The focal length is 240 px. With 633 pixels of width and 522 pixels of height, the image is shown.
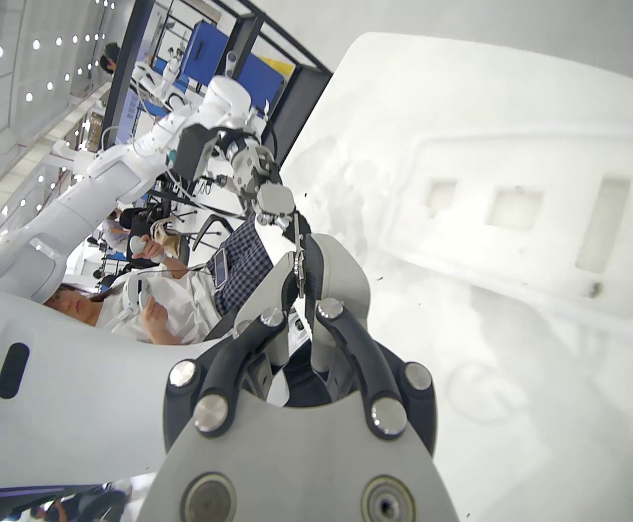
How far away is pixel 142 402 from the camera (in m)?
0.354

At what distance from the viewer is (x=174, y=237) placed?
194.4 cm

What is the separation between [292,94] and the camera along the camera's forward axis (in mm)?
1192

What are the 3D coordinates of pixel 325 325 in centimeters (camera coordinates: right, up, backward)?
(0.7, -2.6, -8.6)

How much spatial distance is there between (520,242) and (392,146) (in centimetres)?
27.2

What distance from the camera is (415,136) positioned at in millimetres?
357

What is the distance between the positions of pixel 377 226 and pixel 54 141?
6566 mm

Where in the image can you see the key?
(295, 232)

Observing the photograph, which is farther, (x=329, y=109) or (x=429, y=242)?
(x=329, y=109)

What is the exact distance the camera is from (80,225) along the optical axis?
482mm

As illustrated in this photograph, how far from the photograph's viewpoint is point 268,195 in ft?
1.080

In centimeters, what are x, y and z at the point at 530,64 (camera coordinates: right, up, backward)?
(30.2, 25.2, -27.3)

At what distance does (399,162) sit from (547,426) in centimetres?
40.7

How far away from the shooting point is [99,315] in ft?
2.628

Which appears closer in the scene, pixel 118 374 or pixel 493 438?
pixel 493 438

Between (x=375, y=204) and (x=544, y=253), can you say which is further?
(x=375, y=204)

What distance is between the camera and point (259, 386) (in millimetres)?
80

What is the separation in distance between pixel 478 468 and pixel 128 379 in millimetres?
504
